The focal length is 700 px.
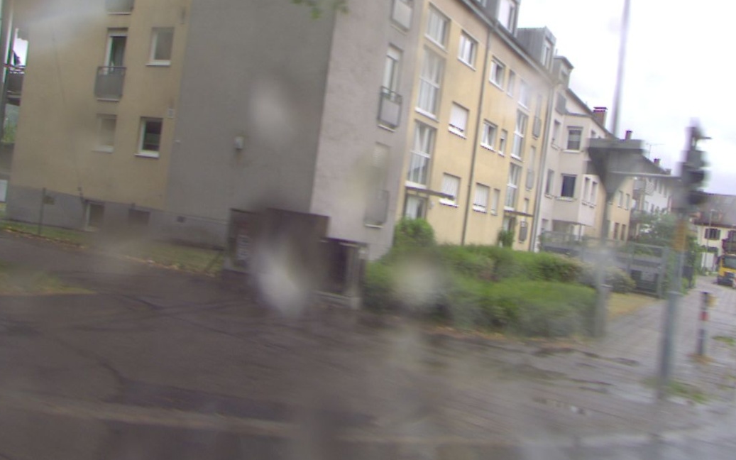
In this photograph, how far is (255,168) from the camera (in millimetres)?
17810

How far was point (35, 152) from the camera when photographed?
23876 millimetres

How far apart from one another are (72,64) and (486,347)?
18336 millimetres

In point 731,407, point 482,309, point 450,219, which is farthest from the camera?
point 450,219

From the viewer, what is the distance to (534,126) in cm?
3708

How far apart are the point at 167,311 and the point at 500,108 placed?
84.1ft

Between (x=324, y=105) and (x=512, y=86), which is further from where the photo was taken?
(x=512, y=86)

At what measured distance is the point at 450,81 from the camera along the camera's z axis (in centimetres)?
2659

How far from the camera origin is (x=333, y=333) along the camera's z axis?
917 centimetres

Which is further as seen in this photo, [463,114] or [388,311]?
[463,114]

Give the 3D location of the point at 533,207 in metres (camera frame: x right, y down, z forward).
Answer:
(9.10, -1.21, 38.88)

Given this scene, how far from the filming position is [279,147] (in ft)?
57.3

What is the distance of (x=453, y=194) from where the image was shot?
28558mm

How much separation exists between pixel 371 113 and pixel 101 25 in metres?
10.2

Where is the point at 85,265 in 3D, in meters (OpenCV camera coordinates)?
(-4.90, 0.59, 12.00)

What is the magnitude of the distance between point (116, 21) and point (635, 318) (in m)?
17.7

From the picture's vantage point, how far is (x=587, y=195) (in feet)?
145

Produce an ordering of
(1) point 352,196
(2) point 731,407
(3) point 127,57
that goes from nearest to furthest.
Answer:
(2) point 731,407
(1) point 352,196
(3) point 127,57

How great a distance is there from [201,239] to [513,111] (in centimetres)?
1989

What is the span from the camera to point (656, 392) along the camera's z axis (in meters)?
9.09

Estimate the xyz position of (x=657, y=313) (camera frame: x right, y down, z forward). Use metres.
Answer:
(8.35, 2.30, 20.62)

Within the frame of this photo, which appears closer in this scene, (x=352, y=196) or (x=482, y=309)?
(x=482, y=309)

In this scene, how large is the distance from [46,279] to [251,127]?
946cm
